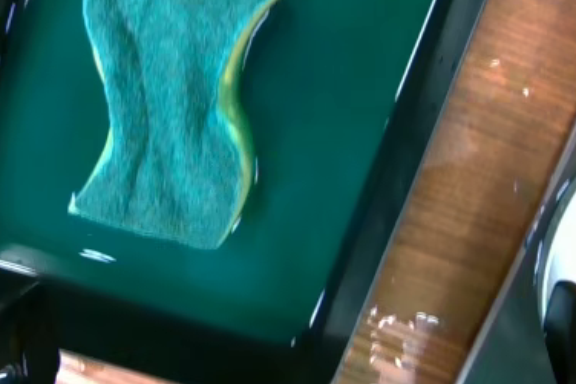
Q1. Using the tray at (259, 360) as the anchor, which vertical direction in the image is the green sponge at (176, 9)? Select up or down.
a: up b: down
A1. a

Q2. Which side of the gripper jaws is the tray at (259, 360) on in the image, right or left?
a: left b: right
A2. a

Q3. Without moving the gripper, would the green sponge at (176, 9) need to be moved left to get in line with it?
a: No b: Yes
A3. a

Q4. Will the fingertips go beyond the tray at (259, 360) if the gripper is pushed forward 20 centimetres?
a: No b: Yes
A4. b

